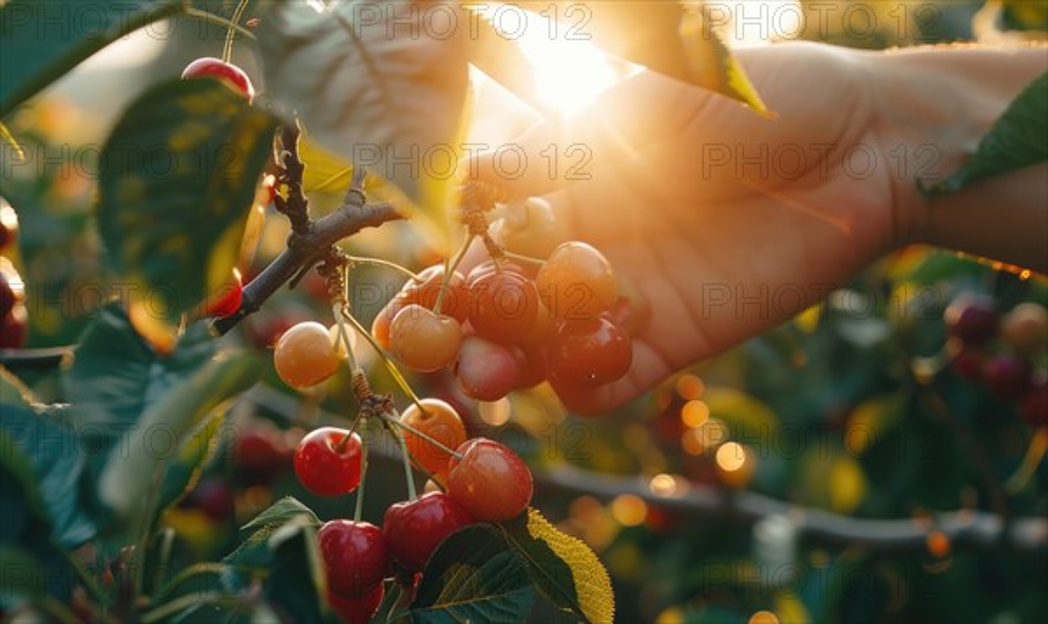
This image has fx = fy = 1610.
[INFO] the tree branch near [306, 254] grip opening: 0.9 cm
[INFO] the red cherry near [421, 528] distance from lens: 39.9 cm
[INFO] the tree branch near [306, 254] depth from viewpoint: 40.2 cm
